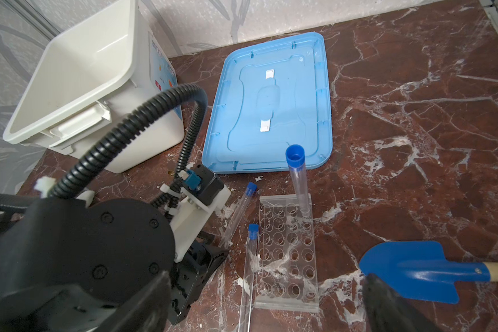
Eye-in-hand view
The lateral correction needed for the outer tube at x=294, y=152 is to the right.
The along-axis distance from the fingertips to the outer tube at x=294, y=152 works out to 88 mm.
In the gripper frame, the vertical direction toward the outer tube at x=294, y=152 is up.
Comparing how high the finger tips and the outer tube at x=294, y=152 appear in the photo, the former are lower.
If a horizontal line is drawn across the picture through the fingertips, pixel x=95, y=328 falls below it.
